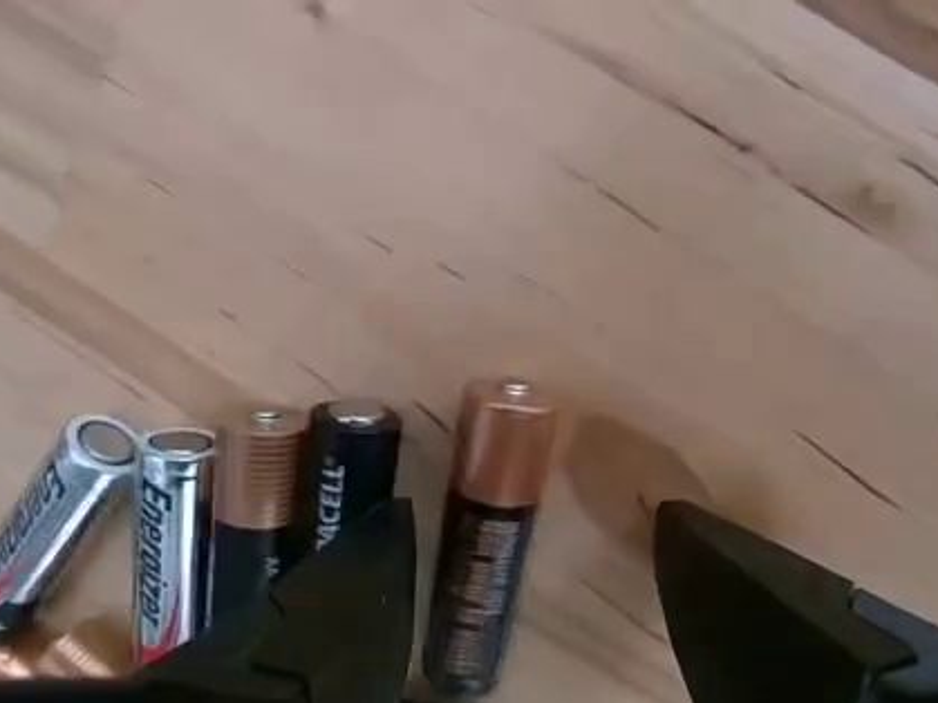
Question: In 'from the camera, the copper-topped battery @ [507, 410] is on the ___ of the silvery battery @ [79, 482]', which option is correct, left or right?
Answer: Right.

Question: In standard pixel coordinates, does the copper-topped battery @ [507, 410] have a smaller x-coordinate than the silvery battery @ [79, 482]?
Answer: No.

